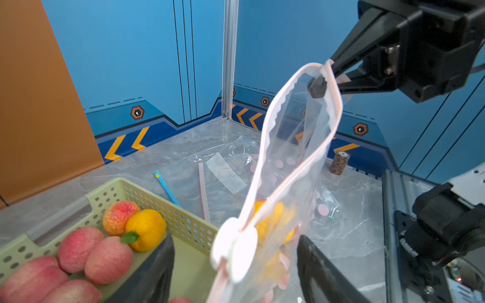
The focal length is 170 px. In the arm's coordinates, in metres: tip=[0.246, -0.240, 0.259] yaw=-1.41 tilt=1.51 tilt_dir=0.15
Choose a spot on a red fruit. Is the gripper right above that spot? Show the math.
Red fruit: pixel (76, 246)
Where the gripper would land: (237, 244)
Error right in the picture ≈ -0.239 m
Error up in the picture ≈ 0.102 m
Picture right, in the arm's axes = (cos(yaw), sin(yaw)) = (cos(-1.41), sin(-1.41)) = (0.160, -0.987)
Picture up, in the arm's axes = (-sin(yaw), cos(yaw)) = (0.987, 0.160)
Move = error right × picture right + error up × picture up = -0.239 × (0.160, -0.987) + 0.102 × (0.987, 0.160) = (0.062, 0.252) m
New position = tip + move = (0.246, -0.240) + (0.062, 0.252) = (0.308, 0.012) m
Length of the move = √(0.062² + 0.252²) = 0.260 m
Lined up (within 0.02 m)? 0.260 ≥ 0.02, so no
